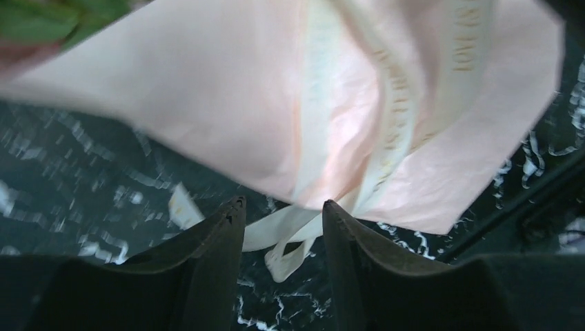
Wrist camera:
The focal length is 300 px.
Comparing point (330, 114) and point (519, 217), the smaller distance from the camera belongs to point (330, 114).
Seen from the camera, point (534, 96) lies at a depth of 22.4 cm.
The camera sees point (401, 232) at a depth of 31.7 cm.
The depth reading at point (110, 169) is 20.9 cm.
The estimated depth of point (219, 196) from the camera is 24.1 cm.
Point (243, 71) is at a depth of 15.5 cm.
